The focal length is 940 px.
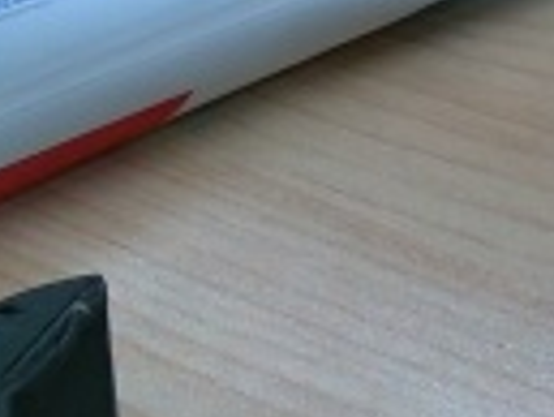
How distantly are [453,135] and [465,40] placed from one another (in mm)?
18

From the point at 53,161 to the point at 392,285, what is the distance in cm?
5.0

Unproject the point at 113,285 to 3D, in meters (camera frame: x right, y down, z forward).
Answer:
(-0.022, 0.011, 0.135)

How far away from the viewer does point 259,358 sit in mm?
125

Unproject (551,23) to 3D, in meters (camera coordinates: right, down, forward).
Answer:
(0.044, -0.030, 0.147)

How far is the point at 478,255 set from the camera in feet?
0.42

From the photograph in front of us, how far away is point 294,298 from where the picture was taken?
0.423 ft

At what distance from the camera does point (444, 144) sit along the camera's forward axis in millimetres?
138

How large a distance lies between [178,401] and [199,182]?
0.112 ft

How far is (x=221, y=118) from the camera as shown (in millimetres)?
147

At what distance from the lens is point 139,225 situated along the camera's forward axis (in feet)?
0.46

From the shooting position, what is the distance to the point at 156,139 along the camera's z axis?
147mm

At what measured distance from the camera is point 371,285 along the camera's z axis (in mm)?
128

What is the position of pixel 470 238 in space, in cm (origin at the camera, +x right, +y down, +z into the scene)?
(2.7, 0.4, 12.9)

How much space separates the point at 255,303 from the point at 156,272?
0.01 metres

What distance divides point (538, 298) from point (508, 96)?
34 mm

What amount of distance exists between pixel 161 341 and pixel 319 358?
0.02 m

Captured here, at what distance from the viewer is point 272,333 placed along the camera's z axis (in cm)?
12.7
